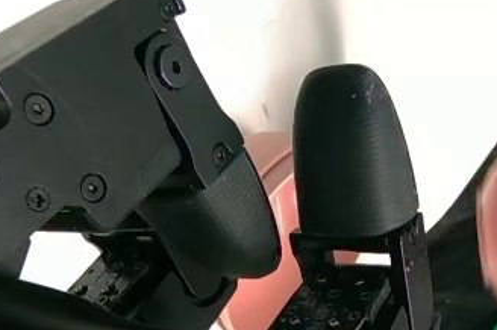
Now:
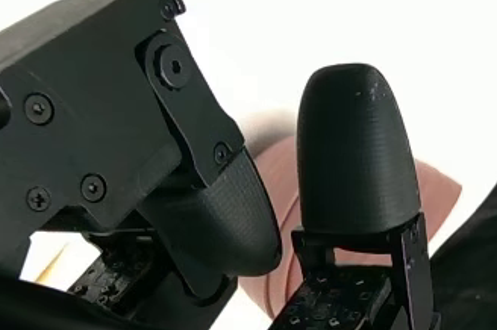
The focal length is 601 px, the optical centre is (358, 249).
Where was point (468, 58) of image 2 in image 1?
[433, 62]
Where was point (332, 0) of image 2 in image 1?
[288, 4]
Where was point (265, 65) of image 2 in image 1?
[218, 70]
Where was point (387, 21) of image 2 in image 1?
[347, 26]
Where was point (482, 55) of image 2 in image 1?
[447, 59]
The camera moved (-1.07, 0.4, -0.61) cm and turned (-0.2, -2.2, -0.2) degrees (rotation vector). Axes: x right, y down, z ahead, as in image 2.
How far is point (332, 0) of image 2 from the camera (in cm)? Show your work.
Match in image 1: (288, 4)
Lens distortion: small
Without the rotation = (288, 4) rotated by (0.2, 2.2, 0.2) degrees = (312, 2)
Disparity in x = 312 - 332 = -20 px
Pixels from centre = 312 - 358 = -46 px
Depth = (focal length * move right - pixels from centre * move ahead) / disparity = (601 * (-1.07) - (-46) * (-0.61)) / (-20) = (-643.07 - 28.06) / (-20) = -671.13 / (-20) = 33.6 cm
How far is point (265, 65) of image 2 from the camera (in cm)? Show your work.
Match in image 1: (218, 70)
Lens distortion: small
Without the rotation = (218, 70) rotated by (0.2, 2.2, 0.2) degrees = (243, 69)
Disparity in x = 243 - 265 = -22 px
Pixels from centre = 243 - 358 = -115 px
Depth = (focal length * move right - pixels from centre * move ahead) / disparity = (601 * (-1.07) - (-115) * (-0.61)) / (-22) = (-643.07 - 70.15) / (-22) = -713.22 / (-22) = 32.4 cm
